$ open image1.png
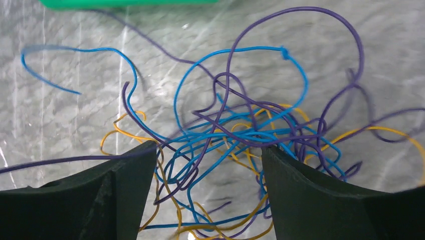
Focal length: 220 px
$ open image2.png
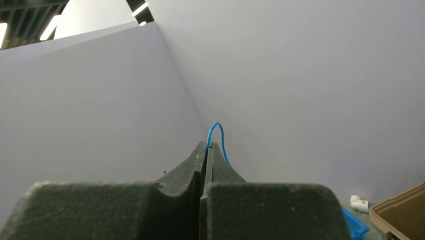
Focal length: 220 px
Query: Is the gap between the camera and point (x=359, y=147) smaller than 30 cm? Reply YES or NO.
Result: NO
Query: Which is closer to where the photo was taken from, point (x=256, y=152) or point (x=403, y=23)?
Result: point (x=403, y=23)
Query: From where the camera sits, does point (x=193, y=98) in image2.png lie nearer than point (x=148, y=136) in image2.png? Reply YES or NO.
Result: NO
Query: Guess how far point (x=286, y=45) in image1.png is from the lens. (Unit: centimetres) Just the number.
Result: 15.8
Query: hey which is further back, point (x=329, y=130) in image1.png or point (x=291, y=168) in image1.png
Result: point (x=329, y=130) in image1.png
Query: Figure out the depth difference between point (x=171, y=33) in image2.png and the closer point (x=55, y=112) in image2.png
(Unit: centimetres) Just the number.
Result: 29.7
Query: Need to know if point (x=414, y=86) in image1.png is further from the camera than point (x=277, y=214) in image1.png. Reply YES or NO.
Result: YES
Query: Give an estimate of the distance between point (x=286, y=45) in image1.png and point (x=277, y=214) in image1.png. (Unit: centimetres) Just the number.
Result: 11.5
